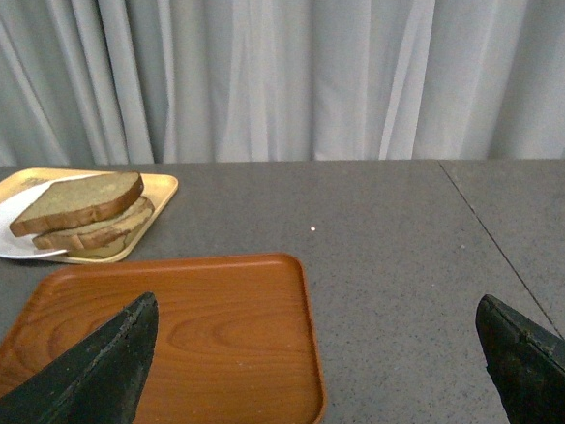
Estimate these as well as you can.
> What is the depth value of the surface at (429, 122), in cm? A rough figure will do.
67
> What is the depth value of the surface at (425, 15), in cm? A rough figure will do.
55
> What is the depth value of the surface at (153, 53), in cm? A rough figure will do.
63
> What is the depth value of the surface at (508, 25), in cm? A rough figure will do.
60
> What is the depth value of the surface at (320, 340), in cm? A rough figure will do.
38
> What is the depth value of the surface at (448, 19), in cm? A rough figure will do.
57
